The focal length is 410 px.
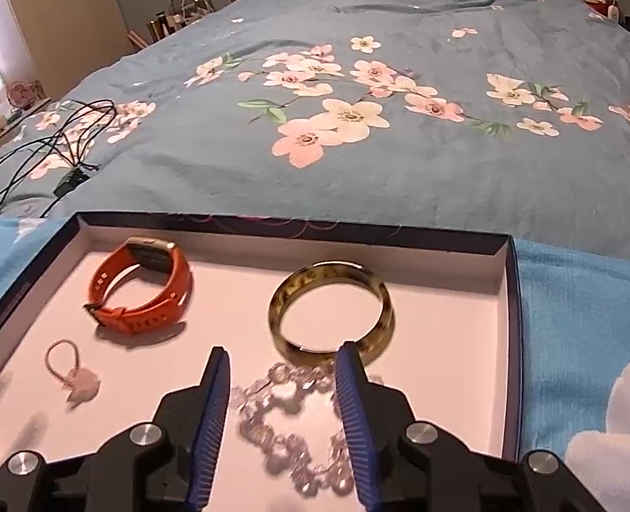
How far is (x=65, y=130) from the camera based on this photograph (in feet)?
2.737

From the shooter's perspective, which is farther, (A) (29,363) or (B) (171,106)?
(B) (171,106)

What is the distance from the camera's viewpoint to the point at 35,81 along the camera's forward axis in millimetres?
1875

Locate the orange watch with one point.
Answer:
(145, 293)

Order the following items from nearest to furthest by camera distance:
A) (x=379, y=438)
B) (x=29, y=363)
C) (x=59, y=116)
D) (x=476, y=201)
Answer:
(x=379, y=438), (x=29, y=363), (x=476, y=201), (x=59, y=116)

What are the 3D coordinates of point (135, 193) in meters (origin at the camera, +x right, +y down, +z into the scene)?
(-0.219, -0.078, 0.467)

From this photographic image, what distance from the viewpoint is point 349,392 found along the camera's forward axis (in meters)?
0.100

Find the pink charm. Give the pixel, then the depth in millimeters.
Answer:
(71, 369), 203 millimeters

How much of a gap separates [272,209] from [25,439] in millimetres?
310

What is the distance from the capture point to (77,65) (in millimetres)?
2092

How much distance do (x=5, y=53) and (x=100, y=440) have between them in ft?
8.979

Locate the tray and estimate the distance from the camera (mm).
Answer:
(506, 329), 169 mm

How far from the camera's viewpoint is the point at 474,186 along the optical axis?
1.225ft

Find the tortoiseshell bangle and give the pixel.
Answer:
(331, 309)

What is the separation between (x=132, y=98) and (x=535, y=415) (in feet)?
3.388

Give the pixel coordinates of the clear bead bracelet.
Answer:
(291, 430)

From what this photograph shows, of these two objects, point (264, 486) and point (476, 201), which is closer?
point (264, 486)

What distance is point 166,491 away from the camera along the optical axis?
2.48 inches

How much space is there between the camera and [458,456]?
7.0cm

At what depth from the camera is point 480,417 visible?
0.510 feet

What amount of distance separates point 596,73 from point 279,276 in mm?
783

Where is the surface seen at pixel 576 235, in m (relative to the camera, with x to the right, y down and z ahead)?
(0.240, -0.018, 0.322)
